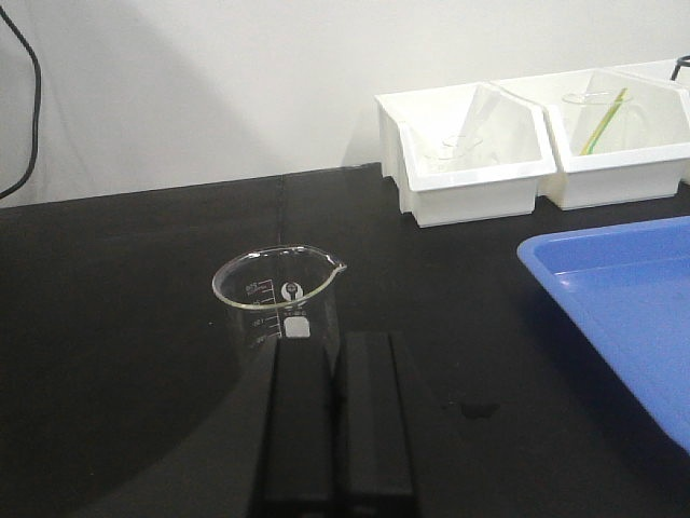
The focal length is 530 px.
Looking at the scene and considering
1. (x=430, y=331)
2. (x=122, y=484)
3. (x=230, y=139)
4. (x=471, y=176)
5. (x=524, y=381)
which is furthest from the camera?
(x=230, y=139)

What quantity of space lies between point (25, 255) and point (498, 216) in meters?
0.56

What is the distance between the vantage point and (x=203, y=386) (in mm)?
390

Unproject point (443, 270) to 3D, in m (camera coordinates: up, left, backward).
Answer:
(-0.035, -0.101, -0.506)

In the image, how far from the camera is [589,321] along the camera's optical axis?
35.9 cm

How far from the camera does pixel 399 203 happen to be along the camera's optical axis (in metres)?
0.64

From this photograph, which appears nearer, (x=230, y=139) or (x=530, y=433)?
(x=530, y=433)

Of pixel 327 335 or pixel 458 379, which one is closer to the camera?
pixel 327 335

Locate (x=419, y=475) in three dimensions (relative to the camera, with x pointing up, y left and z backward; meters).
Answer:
(-0.033, -0.011, -0.072)

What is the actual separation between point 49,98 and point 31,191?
0.483 ft

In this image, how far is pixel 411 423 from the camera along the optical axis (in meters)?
0.08

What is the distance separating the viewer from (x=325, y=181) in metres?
0.77

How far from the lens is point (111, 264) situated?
592mm

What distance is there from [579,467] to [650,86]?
0.50 metres

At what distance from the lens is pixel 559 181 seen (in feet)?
1.93

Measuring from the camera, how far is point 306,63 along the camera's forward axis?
766 mm

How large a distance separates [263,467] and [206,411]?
0.32 m

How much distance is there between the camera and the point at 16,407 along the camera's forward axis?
0.39m

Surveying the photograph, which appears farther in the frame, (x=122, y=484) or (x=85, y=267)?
(x=85, y=267)

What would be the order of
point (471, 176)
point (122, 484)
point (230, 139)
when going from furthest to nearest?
point (230, 139)
point (471, 176)
point (122, 484)

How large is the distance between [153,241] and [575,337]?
0.47 m

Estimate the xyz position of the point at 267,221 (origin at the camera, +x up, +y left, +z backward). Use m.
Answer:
(0.015, 0.086, -0.657)

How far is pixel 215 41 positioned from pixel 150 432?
0.56 meters
